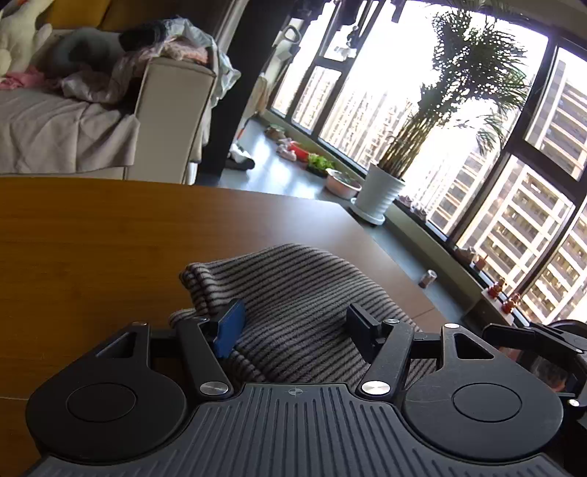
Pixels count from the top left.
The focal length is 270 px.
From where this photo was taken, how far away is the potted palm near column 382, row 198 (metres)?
Somewhere near 1.95 meters.

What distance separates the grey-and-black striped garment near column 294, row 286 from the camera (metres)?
It's roughly 0.16 meters from the lens.

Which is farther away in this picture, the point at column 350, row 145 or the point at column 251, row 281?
I'd go with the point at column 350, row 145.

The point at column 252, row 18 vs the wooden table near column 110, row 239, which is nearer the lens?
The wooden table near column 110, row 239 is in front.

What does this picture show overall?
A black gripper with blue-tipped fingers is at a bundled striped cloth on a wooden table, in a room with large windows, a potted plant and a piece of furniture piled with fabric.

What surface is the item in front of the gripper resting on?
A brown wooden table

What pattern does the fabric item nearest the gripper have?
It has thin dark and light stripes.

